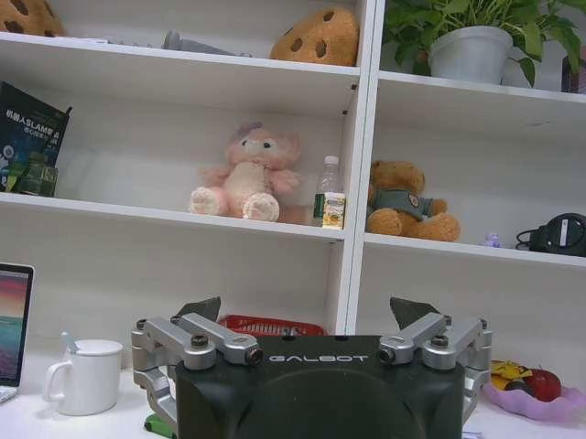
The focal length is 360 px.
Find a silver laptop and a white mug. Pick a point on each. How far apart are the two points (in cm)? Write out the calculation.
Silver laptop: pixel (15, 276), depth ≈ 58.5 cm
White mug: pixel (90, 369), depth ≈ 54.7 cm
Offset across the image ≈ 20.1 cm
Depth offset = 58.5 - 54.7 = 3.8 cm
Total distance = √(offset across the image² + depth offset²) = √(20.1² + 3.8²) = 20.5 cm
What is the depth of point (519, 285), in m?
0.934
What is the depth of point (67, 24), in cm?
99.2
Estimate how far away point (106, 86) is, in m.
0.912
